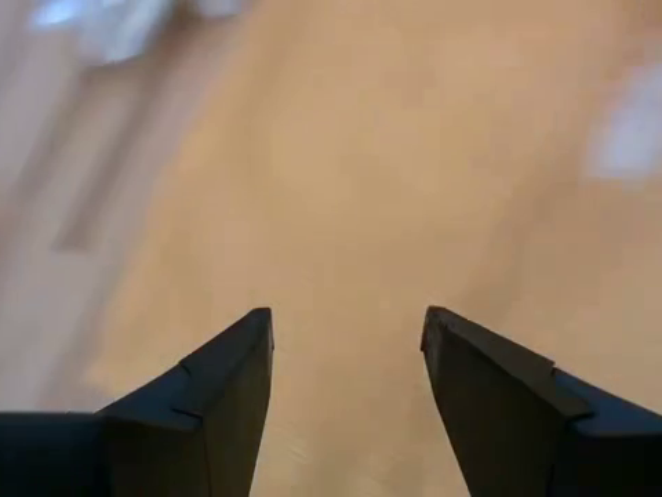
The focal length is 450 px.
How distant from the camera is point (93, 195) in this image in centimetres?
24.7

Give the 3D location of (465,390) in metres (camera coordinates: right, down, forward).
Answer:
(0.025, 0.026, 0.085)

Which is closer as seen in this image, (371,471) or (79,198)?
(371,471)

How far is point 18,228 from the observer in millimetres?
261

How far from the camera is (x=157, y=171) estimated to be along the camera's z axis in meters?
0.23

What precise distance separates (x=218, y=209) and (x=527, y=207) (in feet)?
0.46

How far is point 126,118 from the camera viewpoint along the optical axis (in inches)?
9.66

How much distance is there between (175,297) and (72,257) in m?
0.08

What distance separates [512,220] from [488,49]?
74 mm

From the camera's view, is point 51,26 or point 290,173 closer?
point 290,173

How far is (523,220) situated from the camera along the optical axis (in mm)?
183

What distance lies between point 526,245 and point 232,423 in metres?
0.15

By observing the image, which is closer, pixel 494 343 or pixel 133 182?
pixel 494 343

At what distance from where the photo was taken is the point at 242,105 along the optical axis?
0.738ft

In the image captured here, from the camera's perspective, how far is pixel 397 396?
18.8 cm

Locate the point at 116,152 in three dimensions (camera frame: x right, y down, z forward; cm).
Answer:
(-12.2, -5.5, 24.5)

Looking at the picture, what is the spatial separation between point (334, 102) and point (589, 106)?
10.4 cm

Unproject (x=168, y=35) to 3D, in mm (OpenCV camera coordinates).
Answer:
(-91, -119, 243)

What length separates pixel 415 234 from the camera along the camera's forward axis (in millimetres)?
194

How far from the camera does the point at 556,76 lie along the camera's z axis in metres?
0.19

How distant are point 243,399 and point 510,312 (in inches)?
5.31

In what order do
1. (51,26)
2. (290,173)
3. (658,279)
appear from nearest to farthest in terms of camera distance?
(658,279) < (290,173) < (51,26)

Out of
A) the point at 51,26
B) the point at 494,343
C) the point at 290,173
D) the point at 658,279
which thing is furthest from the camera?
the point at 51,26
